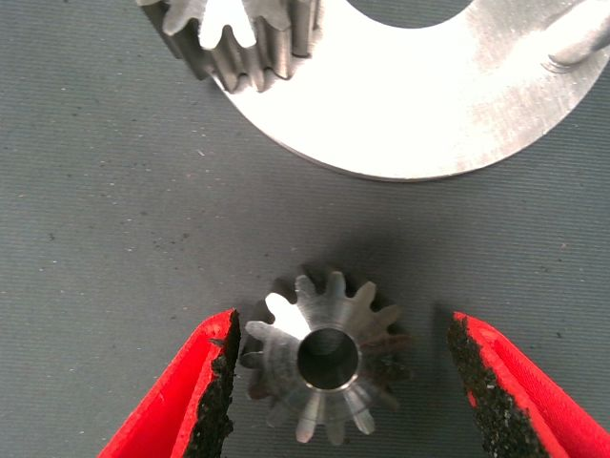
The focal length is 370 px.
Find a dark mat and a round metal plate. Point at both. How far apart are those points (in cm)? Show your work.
Dark mat: at (96, 191), depth: about 11.2 cm
Round metal plate: at (429, 114), depth: about 10.9 cm
Offset in the image plane: about 10.2 cm
Depth offset = 11.2 - 10.9 = 0.3 cm
Straight-line distance = sqrt(offset in the image plane^2 + depth offset^2) = sqrt(10.2^2 + 0.3^2) = 10.2 cm
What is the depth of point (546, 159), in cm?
11.9
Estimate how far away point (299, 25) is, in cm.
9.3
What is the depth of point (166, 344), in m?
0.11
